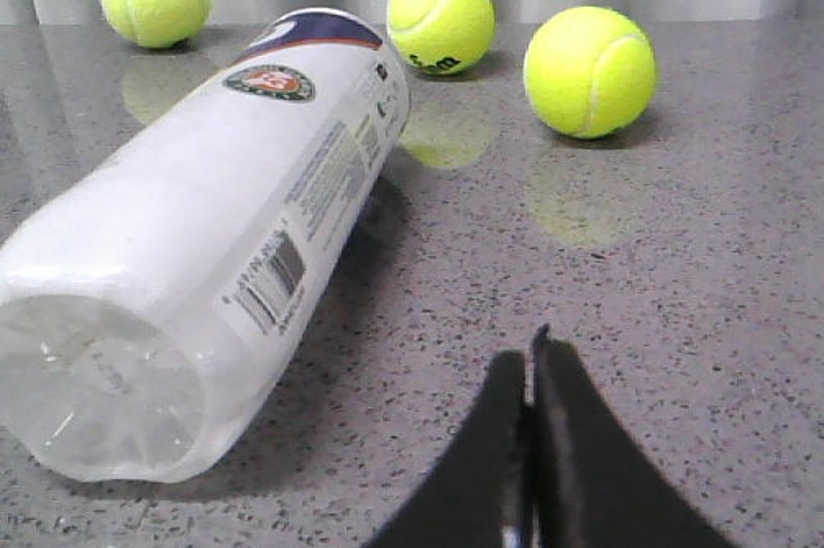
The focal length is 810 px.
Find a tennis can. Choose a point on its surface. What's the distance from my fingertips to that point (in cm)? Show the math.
Where the fingertips would meet: pixel (540, 407), depth ≈ 11.7 cm
Tennis can: pixel (212, 238), depth ≈ 20.0 cm
Forward = object depth − fingertip depth = 20.0 − 11.7 = 8.3 cm
Right of the fingertips ≈ -7.9 cm
Down from the fingertips ≈ -1.9 cm
Straight-line distance = √(forward² + right² + down²) = √(8.3² + (-7.9)² + (-1.9)²) = 11.6 cm
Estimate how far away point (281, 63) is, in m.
0.293
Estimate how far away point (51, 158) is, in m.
0.400
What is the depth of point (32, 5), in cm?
63.0
